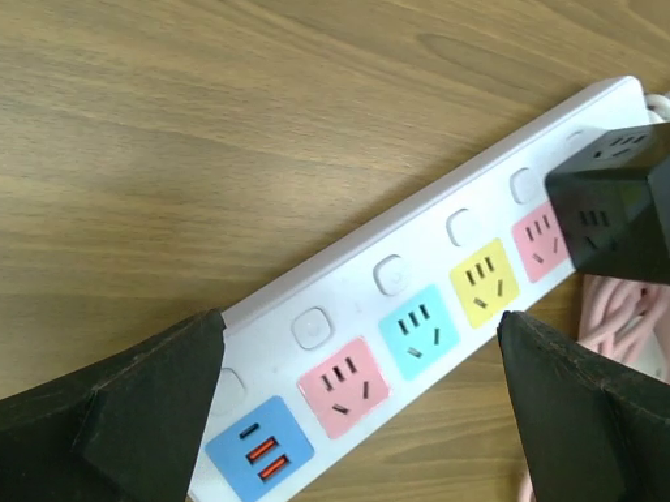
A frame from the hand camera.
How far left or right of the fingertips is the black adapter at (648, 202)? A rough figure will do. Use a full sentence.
The TCP must translate sideways to align with the black adapter at (648, 202), by 5 inches right.
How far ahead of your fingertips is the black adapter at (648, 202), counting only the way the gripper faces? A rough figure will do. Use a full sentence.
Looking down the gripper's axis, the fingertips are behind the black adapter at (648, 202) by 3 inches.
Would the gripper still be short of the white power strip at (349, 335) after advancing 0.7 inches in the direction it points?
Yep.
